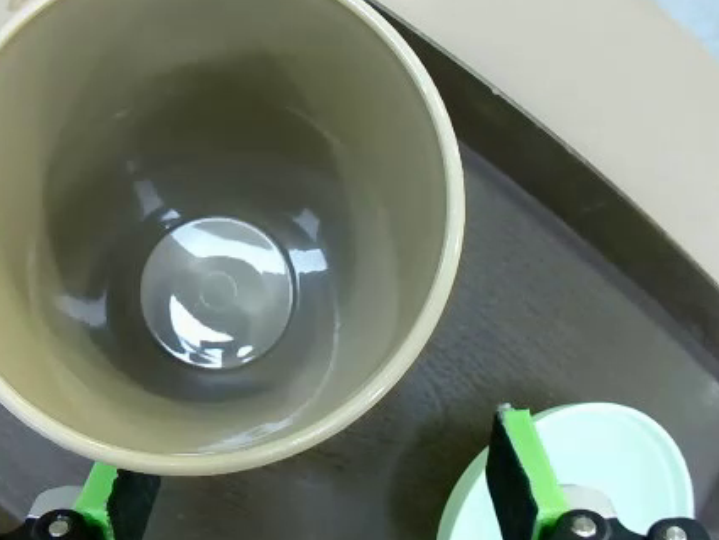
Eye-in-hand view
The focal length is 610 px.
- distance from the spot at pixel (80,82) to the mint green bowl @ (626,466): 225mm
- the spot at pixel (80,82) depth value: 102mm
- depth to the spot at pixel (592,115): 299mm
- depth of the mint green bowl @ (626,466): 218mm
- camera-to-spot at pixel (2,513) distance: 213mm
